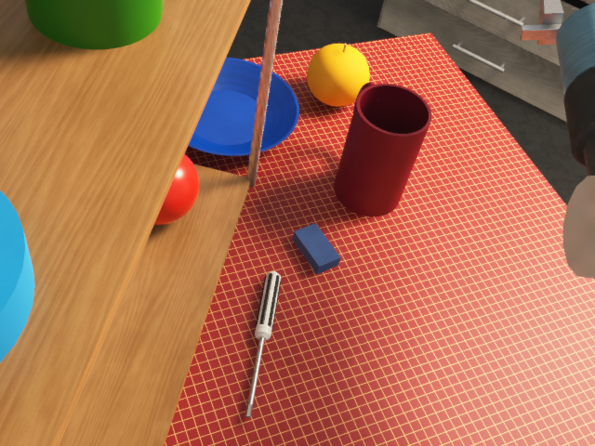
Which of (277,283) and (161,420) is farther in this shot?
(277,283)

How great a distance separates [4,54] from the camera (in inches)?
13.70

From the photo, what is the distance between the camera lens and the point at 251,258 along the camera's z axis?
65.2 centimetres

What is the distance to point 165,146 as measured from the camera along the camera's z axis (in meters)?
0.325

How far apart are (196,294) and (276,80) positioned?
0.939 ft

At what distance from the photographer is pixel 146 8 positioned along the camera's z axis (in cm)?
35.9

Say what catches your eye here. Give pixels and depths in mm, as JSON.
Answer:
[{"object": "block", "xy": [316, 248], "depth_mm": 654}]

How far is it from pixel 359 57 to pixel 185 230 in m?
0.278

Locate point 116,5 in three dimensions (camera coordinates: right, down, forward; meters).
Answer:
(-0.088, -0.106, 0.344)

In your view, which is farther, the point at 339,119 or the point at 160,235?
the point at 339,119

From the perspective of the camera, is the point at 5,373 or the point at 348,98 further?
the point at 348,98

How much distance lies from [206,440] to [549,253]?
1.277 feet

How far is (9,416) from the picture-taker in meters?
0.237

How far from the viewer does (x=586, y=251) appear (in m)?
0.448

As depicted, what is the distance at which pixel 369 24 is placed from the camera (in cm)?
201.4

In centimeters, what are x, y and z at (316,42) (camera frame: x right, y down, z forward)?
(5.2, -49.3, 192.6)

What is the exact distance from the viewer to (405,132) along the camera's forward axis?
0.691m

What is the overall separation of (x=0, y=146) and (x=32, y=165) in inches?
0.72
